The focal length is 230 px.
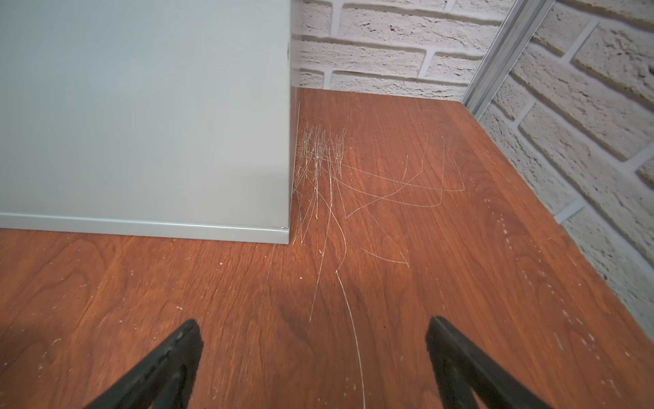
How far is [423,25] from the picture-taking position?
1.212 ft

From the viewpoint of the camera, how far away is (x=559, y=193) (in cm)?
30.4

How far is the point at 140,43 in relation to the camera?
0.098 meters

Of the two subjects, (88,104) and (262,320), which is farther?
(262,320)

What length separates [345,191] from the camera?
0.845 ft

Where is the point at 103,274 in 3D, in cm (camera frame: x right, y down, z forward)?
(-16.5, 5.5, 18.0)

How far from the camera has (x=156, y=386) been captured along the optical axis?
6.8 cm

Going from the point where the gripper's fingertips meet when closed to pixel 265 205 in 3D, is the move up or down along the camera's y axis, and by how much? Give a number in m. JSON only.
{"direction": "up", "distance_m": 0.047}

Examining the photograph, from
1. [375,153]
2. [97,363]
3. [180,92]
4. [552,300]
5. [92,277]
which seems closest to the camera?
[180,92]

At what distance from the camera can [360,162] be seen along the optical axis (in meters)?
0.292

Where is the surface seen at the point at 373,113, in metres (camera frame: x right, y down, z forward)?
(0.097, -0.130, 0.370)

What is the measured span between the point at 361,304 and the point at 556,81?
0.391 m

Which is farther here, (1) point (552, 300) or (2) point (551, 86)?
(2) point (551, 86)

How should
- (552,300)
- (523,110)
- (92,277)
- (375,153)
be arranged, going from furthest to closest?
(523,110) → (375,153) → (552,300) → (92,277)

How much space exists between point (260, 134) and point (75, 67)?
3.37 inches

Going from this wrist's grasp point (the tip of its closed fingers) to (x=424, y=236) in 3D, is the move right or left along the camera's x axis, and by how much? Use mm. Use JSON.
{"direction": "right", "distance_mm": 112}

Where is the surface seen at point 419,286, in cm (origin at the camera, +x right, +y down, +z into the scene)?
(9.1, 7.0, 19.7)

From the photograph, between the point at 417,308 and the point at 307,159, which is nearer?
the point at 417,308

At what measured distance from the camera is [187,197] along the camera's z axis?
0.168 meters

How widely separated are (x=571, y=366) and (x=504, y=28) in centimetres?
43.0

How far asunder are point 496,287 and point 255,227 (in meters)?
0.217

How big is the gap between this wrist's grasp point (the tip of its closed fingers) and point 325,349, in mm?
84

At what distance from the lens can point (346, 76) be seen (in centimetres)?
42.1

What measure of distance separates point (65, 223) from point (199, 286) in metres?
0.125

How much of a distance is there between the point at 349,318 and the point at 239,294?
8.7cm

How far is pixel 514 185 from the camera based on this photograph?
0.290 meters

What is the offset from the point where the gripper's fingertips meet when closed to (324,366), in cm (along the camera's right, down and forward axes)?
(0.8, 5.6, 6.2)
